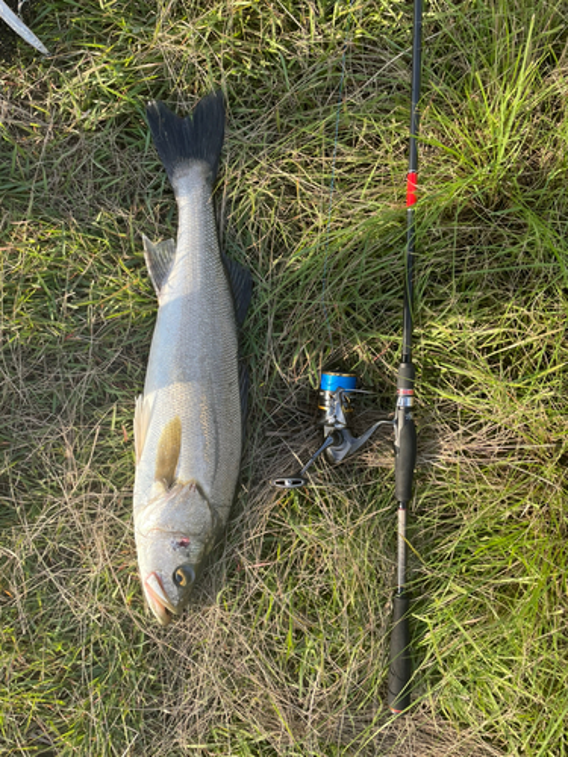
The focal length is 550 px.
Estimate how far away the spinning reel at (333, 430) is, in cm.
68.4
